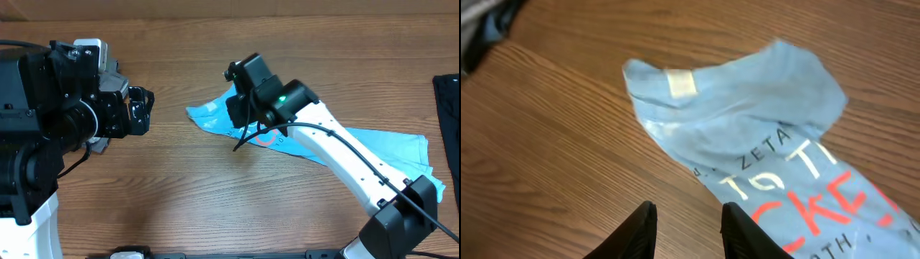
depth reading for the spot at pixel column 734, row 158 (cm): 23.1
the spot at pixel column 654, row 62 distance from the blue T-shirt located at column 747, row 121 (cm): 13.9
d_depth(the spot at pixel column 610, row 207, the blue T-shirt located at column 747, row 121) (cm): 5.4
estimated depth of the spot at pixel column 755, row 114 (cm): 22.6
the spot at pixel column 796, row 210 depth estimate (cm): 22.6
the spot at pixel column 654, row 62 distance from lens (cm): 28.8
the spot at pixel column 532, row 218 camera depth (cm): 29.9
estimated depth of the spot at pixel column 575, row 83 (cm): 30.4
